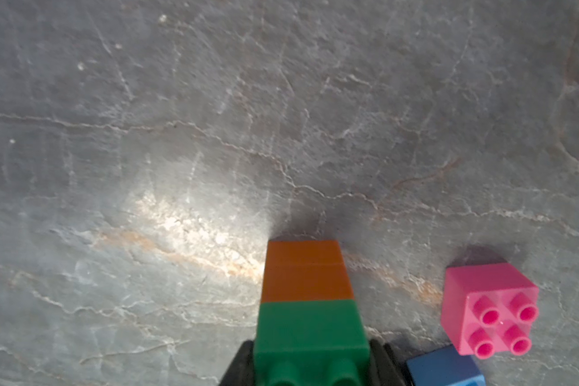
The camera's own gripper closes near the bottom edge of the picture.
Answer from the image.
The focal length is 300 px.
Looking at this wrist-camera photo, should the end effector go up or down to be pointed right at the green brick at x=311, y=327?
=> up
Estimate the camera's range to the green brick at x=311, y=327. (Unit: cm)
=> 8.8 cm
How much lateral travel brings the tool tip in line with the green brick at x=311, y=327? (Unit: cm)
=> 0.1 cm right
